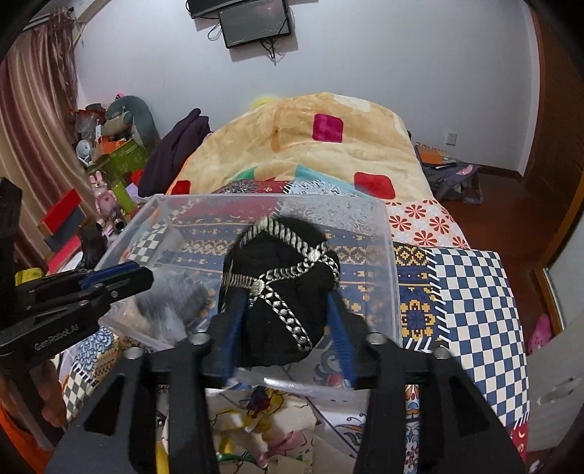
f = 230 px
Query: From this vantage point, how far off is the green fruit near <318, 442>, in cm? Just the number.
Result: not in view
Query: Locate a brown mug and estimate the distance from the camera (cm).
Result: can't see any brown mug
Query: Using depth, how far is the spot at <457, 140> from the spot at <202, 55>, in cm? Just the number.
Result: 185.1
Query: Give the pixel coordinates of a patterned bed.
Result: <474, 291>
